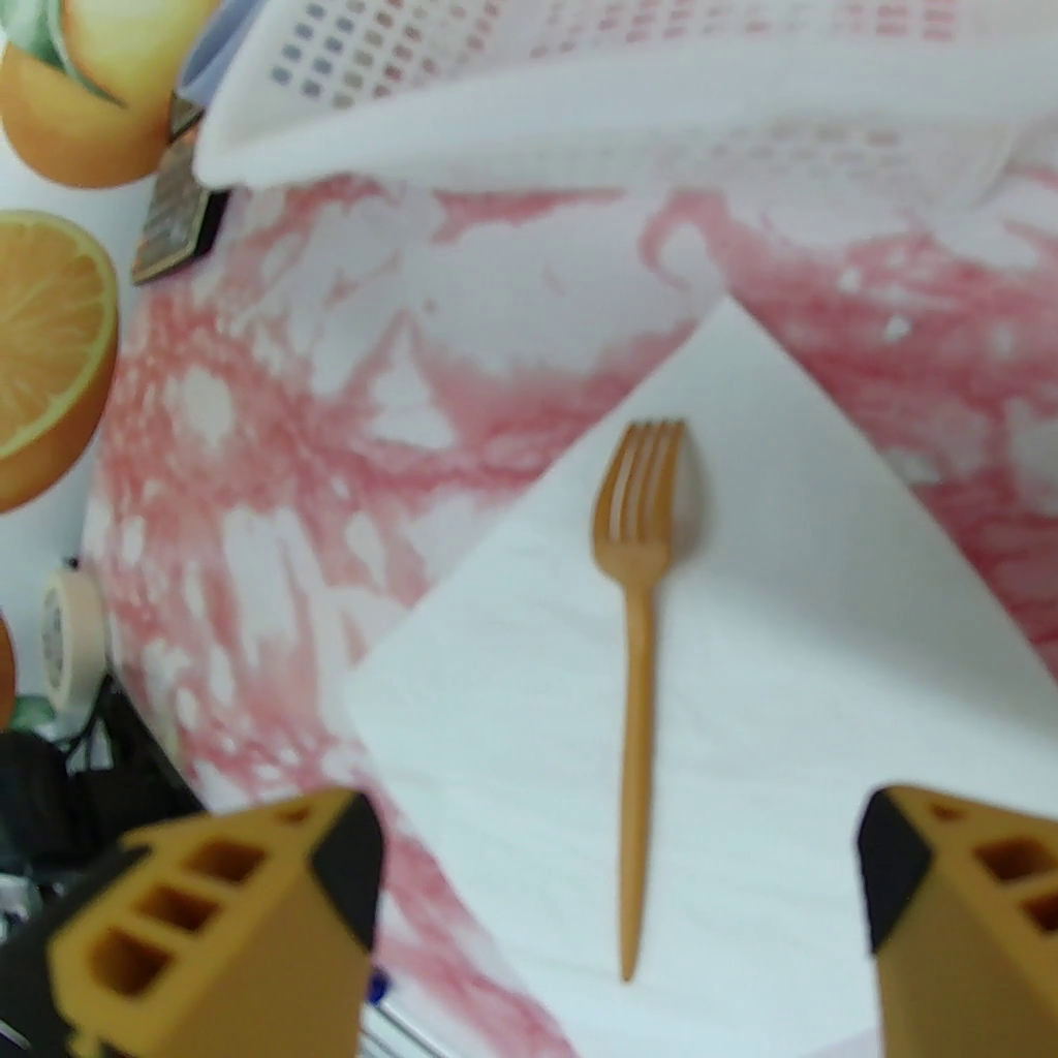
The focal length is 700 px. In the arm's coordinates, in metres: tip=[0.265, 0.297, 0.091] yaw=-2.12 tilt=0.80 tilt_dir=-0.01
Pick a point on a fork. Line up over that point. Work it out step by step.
Fork: at (636, 663)
Going straight down, the gripper lands at: (794, 741)
Error right in the picture ≈ -0.044 m
Error up in the picture ≈ 0.021 m
Picture right, in the arm's axes = (cos(yaw), sin(yaw)) = (cos(-2.12), sin(-2.12)) = (-0.522, -0.853)
Picture up, in the arm's axes = (-sin(yaw), cos(yaw)) = (0.853, -0.522)
Move = error right * picture right + error up * picture up = -0.044 * (-0.522, -0.853) + 0.021 * (0.853, -0.522) = (0.041, 0.027) m
Target = tip + move = (0.265, 0.297) + (0.041, 0.027) = (0.306, 0.324) m
Length of the move = sqrt(0.041^2 + 0.027^2) = 0.049 m
Lined up before the move (within 0.02 m)? 0.049 >= 0.02, so no
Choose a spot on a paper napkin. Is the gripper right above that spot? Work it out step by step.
Paper napkin: at (827, 672)
Going straight down, the gripper lands at: (794, 741)
Error right in the picture ≈ 0.009 m
Error up in the picture ≈ 0.018 m
Picture right, in the arm's axes = (cos(yaw), sin(yaw)) = (cos(-2.12), sin(-2.12)) = (-0.522, -0.853)
Picture up, in the arm's axes = (-sin(yaw), cos(yaw)) = (0.853, -0.522)
Move = error right * picture right + error up * picture up = 0.009 * (-0.522, -0.853) + 0.018 * (0.853, -0.522) = (0.011, -0.017) m
Target = tip + move = (0.265, 0.297) + (0.011, -0.017) = (0.276, 0.280) m
Length of the move = sqrt(0.011^2 + (-0.017)^2) = 0.02025 m
Lined up (within 0.02 m)? 0.02025 >= 0.02, so no
